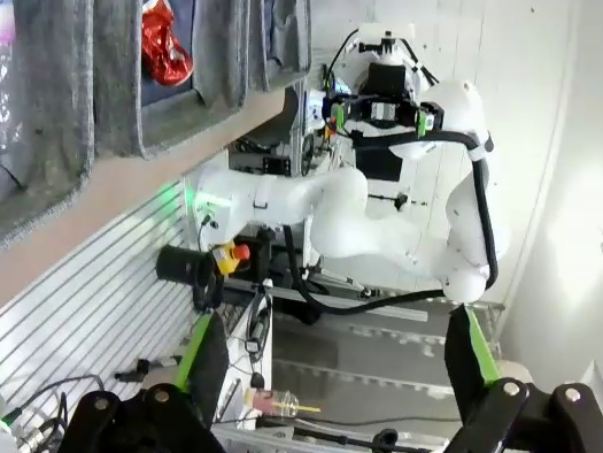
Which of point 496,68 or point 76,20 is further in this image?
point 496,68

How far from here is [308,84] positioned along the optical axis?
2.004 metres

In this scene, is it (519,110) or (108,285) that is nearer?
(108,285)

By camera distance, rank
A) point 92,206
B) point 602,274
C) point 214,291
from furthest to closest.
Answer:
point 602,274 > point 214,291 > point 92,206

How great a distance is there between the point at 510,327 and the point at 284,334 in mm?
2313

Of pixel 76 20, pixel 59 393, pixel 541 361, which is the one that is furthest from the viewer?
pixel 541 361

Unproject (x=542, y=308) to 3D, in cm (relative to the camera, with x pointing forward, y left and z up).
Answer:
(309.9, -205.6, -71.8)

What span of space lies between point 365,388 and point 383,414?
0.299 m

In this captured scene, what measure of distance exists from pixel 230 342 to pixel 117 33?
919mm

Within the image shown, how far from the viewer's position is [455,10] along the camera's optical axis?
9.966ft

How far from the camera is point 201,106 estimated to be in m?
0.604

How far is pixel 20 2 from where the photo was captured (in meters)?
0.244

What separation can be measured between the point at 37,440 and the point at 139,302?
375 mm

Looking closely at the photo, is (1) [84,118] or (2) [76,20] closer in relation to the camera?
(2) [76,20]

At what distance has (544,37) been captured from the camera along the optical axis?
2896 mm

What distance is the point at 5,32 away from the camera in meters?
0.207

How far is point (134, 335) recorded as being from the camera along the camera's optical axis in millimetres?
794

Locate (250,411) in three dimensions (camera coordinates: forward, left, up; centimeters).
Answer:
(128.1, 17.0, -61.1)

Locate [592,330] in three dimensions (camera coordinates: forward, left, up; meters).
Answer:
(2.184, -1.884, -0.694)

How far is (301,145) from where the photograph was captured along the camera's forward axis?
2074 millimetres

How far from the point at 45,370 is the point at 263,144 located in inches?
47.61

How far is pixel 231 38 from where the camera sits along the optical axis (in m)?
0.566

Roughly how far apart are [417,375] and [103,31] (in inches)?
138.87
